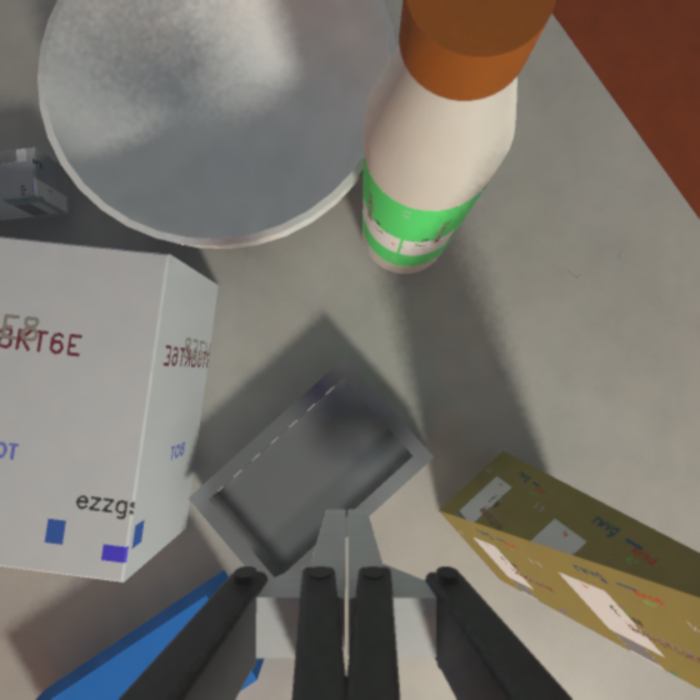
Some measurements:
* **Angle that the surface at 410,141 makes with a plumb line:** 19 degrees
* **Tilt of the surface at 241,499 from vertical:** 90 degrees
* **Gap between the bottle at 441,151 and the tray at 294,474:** 0.052 m
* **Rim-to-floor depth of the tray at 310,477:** 0.011 m
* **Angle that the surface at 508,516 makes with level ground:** 90 degrees
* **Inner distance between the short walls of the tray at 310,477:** 0.086 m
